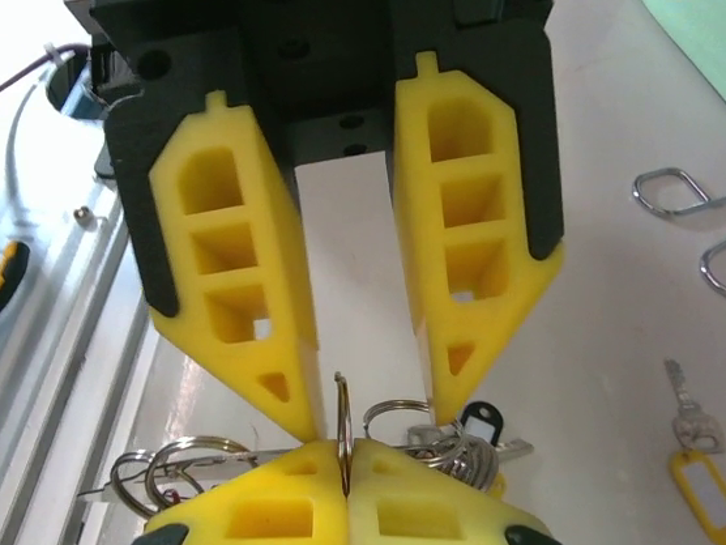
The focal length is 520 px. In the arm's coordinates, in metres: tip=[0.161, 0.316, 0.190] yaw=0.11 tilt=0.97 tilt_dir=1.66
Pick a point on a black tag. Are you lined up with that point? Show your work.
Black tag: pixel (479, 422)
Going straight down, the gripper lands at: (333, 530)
Offset right in the image ≈ 0.076 m
Offset up in the image ≈ 0.052 m
Image right, in the arm's axes = (cos(yaw), sin(yaw)) = (cos(0.11), sin(0.11)) = (0.994, 0.110)
Image up, in the arm's axes = (-sin(yaw), cos(yaw)) = (-0.110, 0.994)
Move = offset right × image right + offset up × image up = 0.076 × (0.994, 0.110) + 0.052 × (-0.110, 0.994) = (0.070, 0.060) m
Goal = tip + move = (0.161, 0.316) + (0.070, 0.060) = (0.231, 0.376) m
Length of the move = √(0.070² + 0.060²) = 0.092 m
Lined up (within 0.02 m)? 0.092 ≥ 0.02, so no
